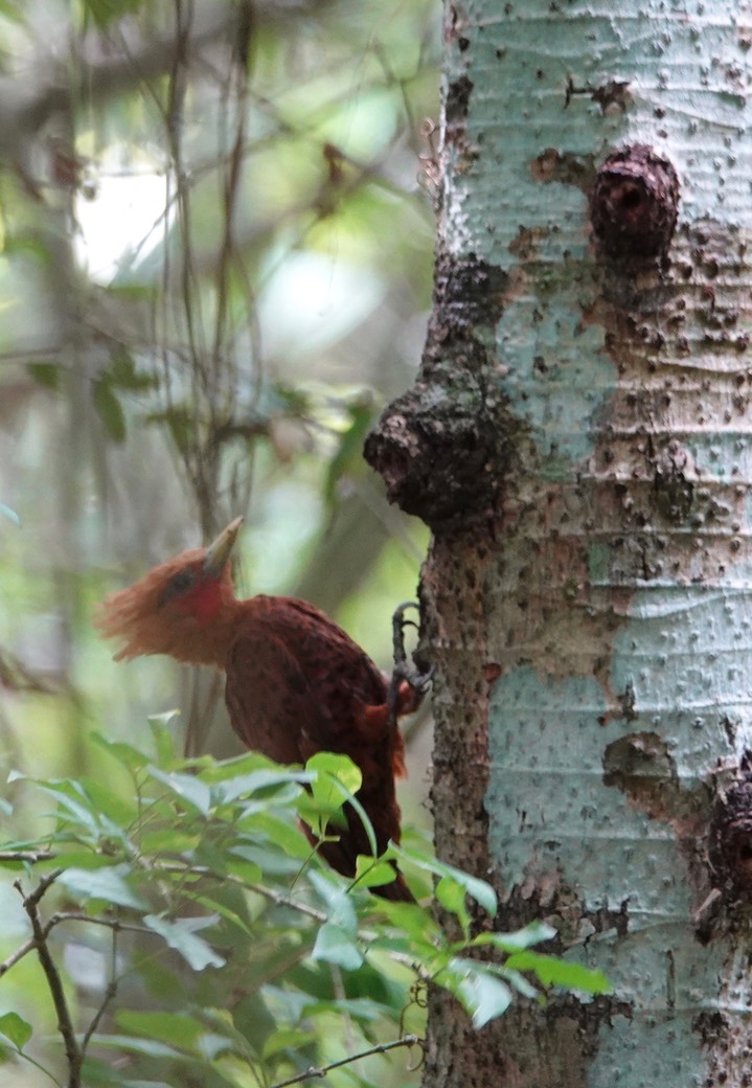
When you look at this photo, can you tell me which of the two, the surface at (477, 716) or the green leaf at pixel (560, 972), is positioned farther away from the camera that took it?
surface at (477, 716)

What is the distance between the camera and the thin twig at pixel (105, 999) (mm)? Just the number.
682

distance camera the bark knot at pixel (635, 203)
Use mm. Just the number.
730

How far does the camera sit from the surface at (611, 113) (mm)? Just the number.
741

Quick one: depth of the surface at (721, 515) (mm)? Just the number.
739

